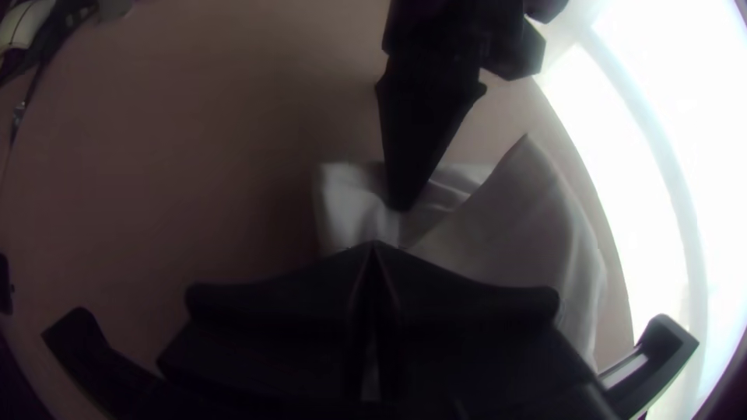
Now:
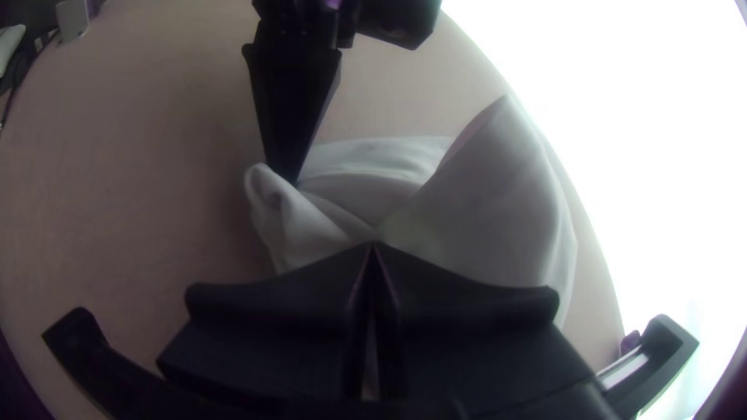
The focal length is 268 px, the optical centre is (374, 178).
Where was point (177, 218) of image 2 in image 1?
[259, 247]
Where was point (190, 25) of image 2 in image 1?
[256, 22]
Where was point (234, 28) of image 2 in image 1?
[306, 33]
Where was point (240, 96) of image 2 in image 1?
[323, 112]
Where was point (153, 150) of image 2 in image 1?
[225, 164]
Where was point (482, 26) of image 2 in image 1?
hidden
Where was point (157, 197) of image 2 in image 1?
[233, 220]
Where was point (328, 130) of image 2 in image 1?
hidden
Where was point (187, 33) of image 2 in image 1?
[254, 32]
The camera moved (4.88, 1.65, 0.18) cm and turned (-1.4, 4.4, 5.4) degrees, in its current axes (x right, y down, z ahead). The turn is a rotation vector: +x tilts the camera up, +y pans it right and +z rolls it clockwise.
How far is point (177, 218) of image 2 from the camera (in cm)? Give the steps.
Same point in image 1: (259, 247)
Lens distortion: too large to triangulate
Estimated depth: about 12.6 cm
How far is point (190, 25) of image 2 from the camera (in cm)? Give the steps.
Same point in image 1: (256, 22)
Lens distortion: too large to triangulate
Estimated depth: about 20.1 cm
